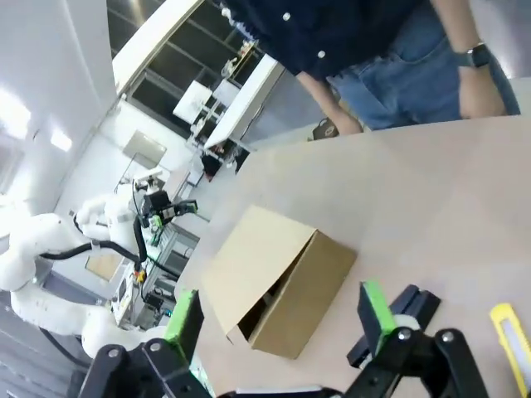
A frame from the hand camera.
The real width of the box is roughly 18.3 centimeters.
The depth of the box is 40.1 centimeters.
